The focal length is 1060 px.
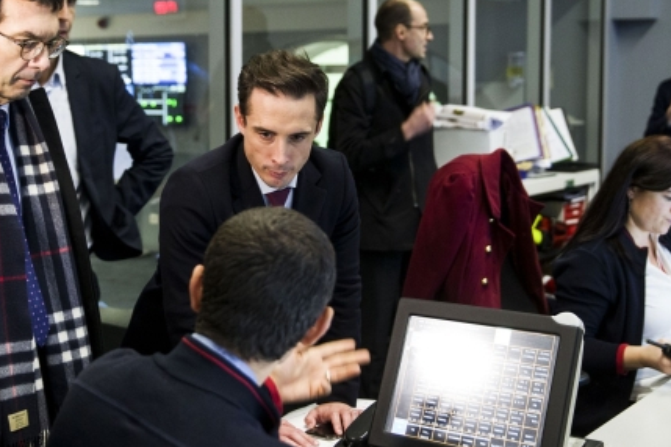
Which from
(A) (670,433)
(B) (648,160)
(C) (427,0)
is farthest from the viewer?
(C) (427,0)

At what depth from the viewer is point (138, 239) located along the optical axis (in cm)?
305

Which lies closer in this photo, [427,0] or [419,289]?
[419,289]

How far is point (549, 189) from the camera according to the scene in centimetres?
579

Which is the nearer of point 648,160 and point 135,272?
point 648,160

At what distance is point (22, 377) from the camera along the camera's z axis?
2011 millimetres

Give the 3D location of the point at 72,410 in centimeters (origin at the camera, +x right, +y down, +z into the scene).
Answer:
(-34, 24, 138)

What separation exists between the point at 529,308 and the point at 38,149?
159 centimetres

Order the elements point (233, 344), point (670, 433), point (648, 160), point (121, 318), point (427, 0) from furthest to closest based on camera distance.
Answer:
1. point (427, 0)
2. point (121, 318)
3. point (648, 160)
4. point (670, 433)
5. point (233, 344)

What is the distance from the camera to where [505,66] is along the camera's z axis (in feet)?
21.5

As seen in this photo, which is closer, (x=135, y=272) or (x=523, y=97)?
(x=135, y=272)

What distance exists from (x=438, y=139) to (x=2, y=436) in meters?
3.32

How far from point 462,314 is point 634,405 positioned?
2.29 feet

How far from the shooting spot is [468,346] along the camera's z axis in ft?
6.51

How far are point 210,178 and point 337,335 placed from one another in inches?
18.4

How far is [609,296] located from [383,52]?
5.93ft

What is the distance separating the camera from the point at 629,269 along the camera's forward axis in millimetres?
2827

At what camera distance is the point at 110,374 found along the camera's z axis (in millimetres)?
1396

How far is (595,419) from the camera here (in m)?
2.74

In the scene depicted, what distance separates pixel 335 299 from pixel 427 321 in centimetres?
40

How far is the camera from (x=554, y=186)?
5821 mm

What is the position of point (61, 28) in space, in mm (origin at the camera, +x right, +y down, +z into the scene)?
(-733, -522, 2833)

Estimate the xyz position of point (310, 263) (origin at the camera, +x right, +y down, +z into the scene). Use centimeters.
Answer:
(-3, 5, 140)
